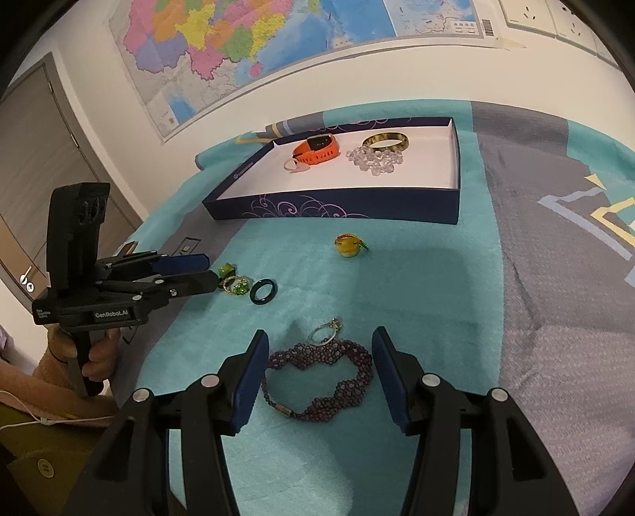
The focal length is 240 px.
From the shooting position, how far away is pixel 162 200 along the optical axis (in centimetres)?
96.6

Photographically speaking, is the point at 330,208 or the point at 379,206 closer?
the point at 379,206

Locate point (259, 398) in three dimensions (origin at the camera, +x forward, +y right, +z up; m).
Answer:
(0.127, -0.035, -0.073)

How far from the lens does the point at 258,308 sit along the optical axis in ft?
0.58

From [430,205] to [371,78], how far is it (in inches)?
11.75

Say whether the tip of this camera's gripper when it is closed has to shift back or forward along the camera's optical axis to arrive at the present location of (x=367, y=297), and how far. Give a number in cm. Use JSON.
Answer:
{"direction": "forward", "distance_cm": 2.1}

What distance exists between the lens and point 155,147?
66.9 centimetres

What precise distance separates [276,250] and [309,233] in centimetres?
3.4

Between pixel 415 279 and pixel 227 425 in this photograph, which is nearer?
pixel 227 425

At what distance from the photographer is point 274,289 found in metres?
0.18

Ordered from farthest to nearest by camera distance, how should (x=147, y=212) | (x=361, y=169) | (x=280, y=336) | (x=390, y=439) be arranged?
(x=147, y=212)
(x=361, y=169)
(x=280, y=336)
(x=390, y=439)

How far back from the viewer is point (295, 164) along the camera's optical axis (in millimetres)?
325

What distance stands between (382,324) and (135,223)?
1587 mm

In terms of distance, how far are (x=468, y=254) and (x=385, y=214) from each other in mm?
74

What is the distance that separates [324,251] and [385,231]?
0.167ft

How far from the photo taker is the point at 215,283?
18.6 cm

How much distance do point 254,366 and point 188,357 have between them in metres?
0.11

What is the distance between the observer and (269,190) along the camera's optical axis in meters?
0.30

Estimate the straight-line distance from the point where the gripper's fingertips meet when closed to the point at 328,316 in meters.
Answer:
0.02

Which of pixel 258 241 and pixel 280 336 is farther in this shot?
pixel 258 241

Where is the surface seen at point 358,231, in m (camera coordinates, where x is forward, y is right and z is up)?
(0.193, 0.032, 0.035)

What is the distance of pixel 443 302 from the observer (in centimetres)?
12.8

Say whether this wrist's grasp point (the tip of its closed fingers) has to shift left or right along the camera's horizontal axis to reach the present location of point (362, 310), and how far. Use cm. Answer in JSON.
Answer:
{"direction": "right", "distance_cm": 2.5}

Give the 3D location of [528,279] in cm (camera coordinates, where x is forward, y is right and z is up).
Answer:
(11.2, 13.2, -0.3)

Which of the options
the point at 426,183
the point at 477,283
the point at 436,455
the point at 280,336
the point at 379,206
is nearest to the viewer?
the point at 436,455

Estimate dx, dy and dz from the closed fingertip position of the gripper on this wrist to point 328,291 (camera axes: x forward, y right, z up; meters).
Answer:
(0.035, 0.005, 0.025)

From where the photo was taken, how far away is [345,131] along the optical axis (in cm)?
31.6
